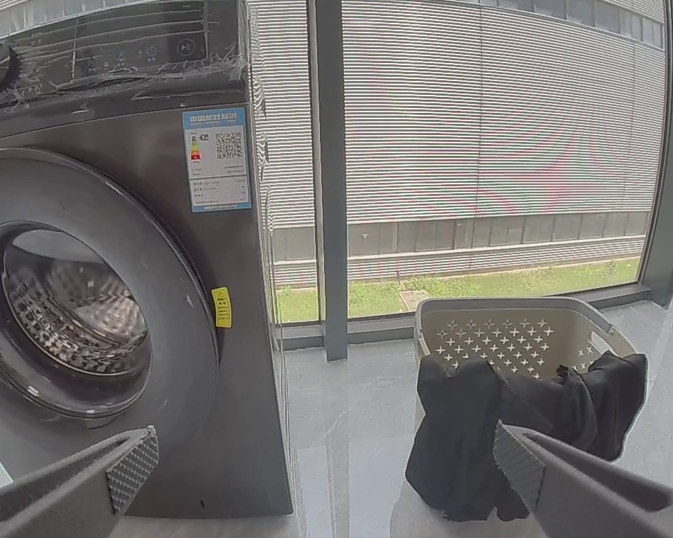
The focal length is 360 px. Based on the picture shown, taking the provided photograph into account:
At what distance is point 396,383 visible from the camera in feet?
3.27

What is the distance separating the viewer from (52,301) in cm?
44.7

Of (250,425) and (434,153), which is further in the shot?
(434,153)

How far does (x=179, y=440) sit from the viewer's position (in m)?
0.47

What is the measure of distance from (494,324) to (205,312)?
1.932 ft

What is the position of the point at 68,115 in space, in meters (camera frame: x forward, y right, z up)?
(0.307, -0.287, 0.164)

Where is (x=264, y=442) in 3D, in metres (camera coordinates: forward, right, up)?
(0.520, -0.109, -0.269)

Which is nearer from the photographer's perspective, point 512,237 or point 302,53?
point 302,53

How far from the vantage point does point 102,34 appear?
0.940 ft

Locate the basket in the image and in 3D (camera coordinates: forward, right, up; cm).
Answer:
(520, 338), at (72.5, 39.6, -15.3)

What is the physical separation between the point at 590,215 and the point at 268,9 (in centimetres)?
135.4

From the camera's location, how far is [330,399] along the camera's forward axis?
94.4 centimetres

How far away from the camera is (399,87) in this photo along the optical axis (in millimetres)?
966

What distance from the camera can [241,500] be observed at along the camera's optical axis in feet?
1.87

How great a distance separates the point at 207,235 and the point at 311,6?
714 millimetres

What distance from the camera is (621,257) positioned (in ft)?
4.44

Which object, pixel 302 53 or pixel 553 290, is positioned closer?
pixel 302 53

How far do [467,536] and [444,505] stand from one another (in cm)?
15.1
